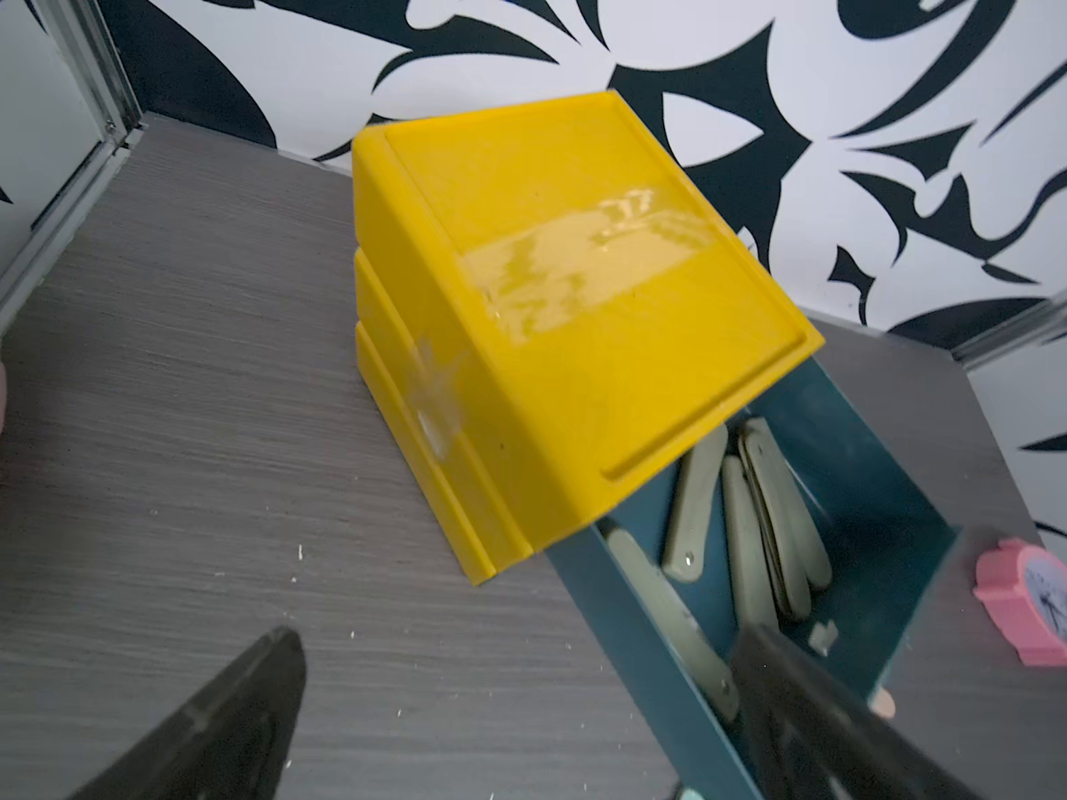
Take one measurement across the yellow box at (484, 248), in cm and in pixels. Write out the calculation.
True size ~ 19.7 cm
Edges: (389, 124), (656, 473)
Size in the image = sqrt((656 - 389)**2 + (473 - 124)**2) = 439 px
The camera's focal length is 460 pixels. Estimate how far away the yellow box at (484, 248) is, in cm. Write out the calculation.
Distance from the camera = focal length * true size / size in the image = 460 * 19.7 / 439 = 20.6 cm
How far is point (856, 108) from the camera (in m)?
0.46
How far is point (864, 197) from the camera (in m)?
0.54
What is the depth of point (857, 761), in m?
0.06
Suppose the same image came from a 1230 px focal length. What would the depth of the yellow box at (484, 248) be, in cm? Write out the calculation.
Distance from the camera = focal length * true size / size in the image = 1230 * 19.7 / 439 = 55.2 cm
